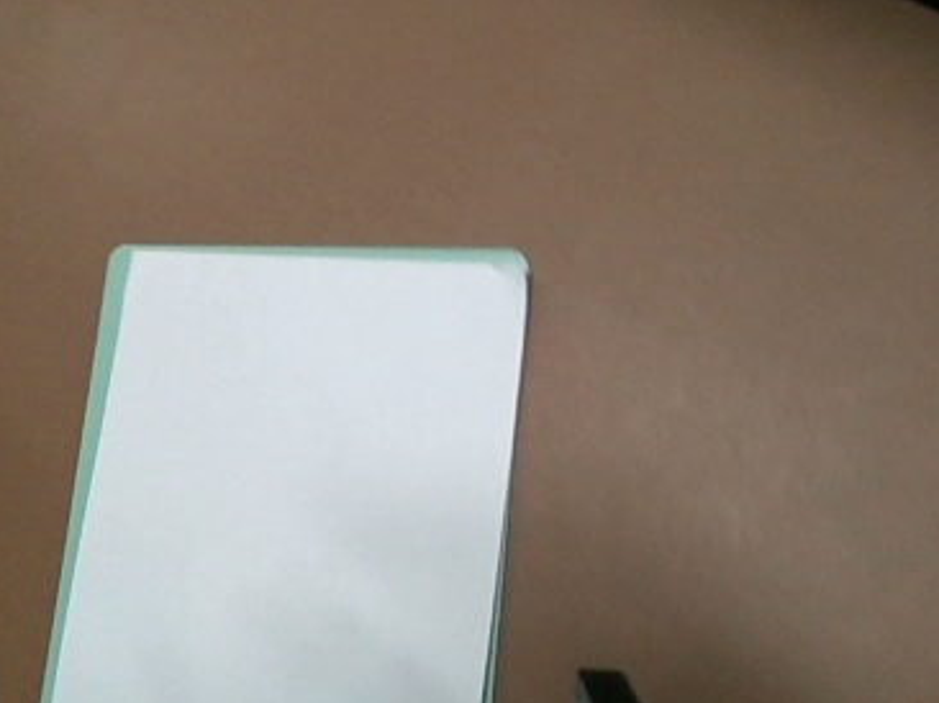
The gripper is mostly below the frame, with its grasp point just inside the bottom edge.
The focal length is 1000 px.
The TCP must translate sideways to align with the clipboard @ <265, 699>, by 2.7 centimeters to the left.
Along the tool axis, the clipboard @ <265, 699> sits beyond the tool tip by 26.6 centimeters.
